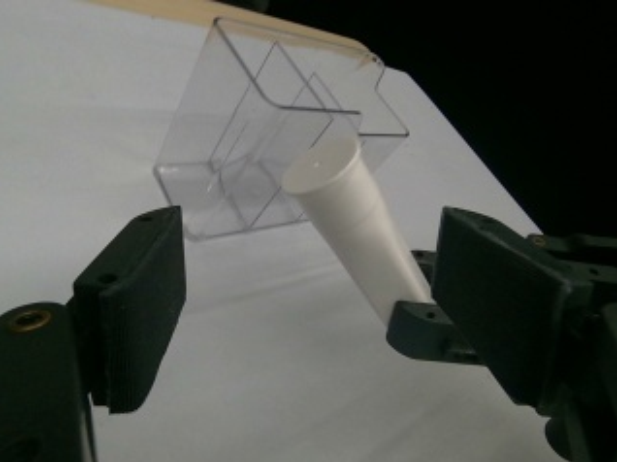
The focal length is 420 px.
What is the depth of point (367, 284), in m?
0.154
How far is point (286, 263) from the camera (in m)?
0.270
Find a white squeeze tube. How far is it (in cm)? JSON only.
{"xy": [330, 183], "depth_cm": 12.9}
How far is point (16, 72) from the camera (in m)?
0.249
